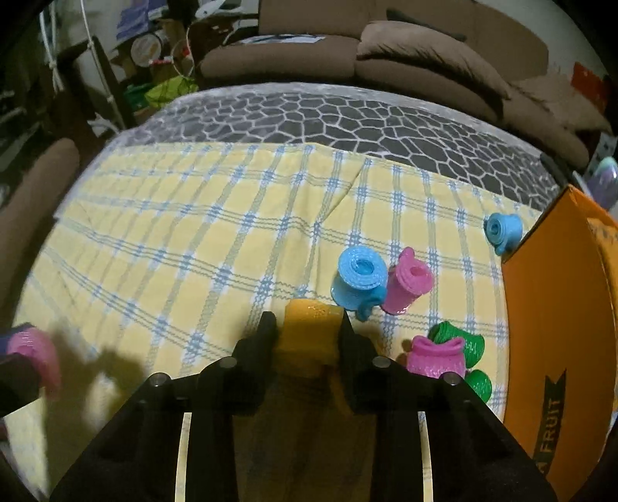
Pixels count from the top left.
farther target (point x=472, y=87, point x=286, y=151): Point x=472, y=87
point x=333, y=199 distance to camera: 6.9 in
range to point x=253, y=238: 6.3 in
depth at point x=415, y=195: 7.0 in
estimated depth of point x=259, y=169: 7.8 in
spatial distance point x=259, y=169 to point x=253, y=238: 3.0 in
